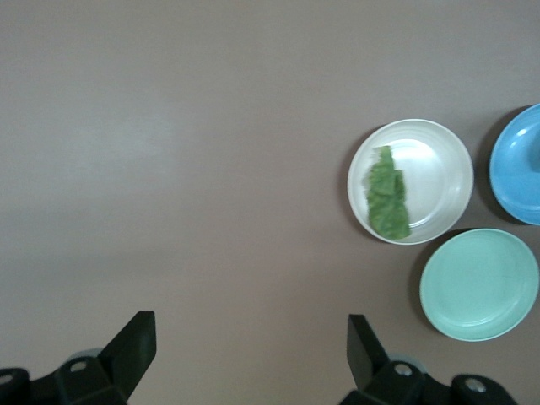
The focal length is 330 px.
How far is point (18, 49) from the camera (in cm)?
49.2
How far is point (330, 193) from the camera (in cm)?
53.8
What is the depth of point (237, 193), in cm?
53.3
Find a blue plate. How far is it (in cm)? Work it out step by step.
Location: (515, 164)
Edge pixels: (514, 117), (514, 217)
Size in the image = 217 - 117 = 100 px
Real size ~ 15.8 cm
Distance from the camera = focal length * real size / size in the image = 330 * 15.8 / 100 = 52.1 cm
